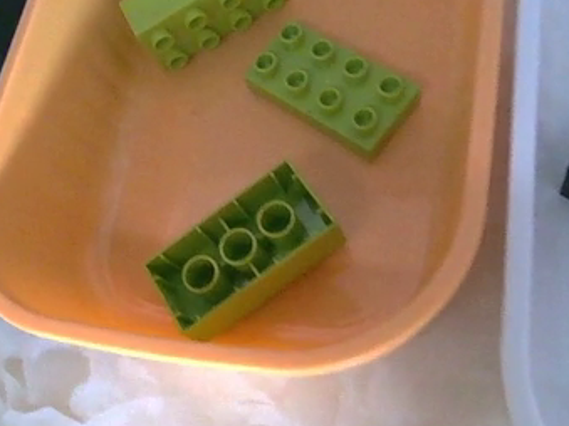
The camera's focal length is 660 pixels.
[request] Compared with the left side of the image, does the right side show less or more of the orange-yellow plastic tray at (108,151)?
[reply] Less.
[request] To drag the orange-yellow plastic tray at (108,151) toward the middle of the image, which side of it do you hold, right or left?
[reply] Right.
